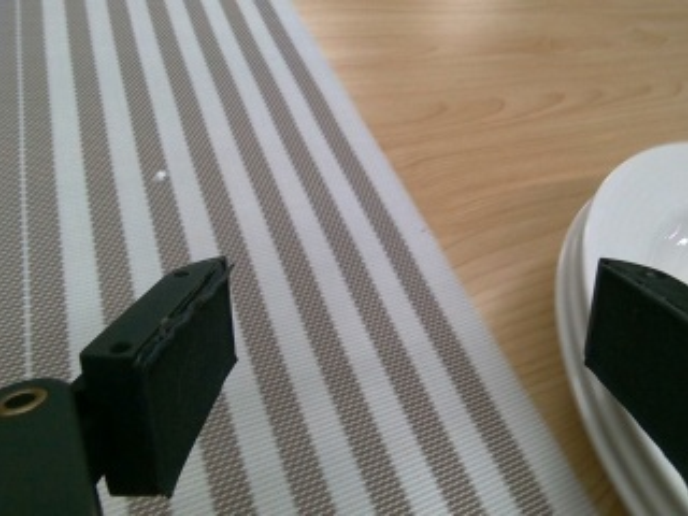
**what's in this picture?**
a striped grey and white mat on a wooden table, with some white dishes at the right and black gripper fingers in the foreground.

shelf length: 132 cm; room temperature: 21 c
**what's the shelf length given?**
the shelf length is given as 132 cm.

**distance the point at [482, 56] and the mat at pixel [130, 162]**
Looks like 24.1 centimeters.

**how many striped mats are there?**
just one

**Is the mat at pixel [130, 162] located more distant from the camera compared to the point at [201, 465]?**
yep

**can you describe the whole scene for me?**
a light wooden surface is partly covered by a woven mat with grey-brown and white stripes. stacked white dishes sit at the right edge, partly out of frame. two black gripper fingers reach in from the lower left and the right.

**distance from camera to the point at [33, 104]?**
23.1 centimeters from the camera.

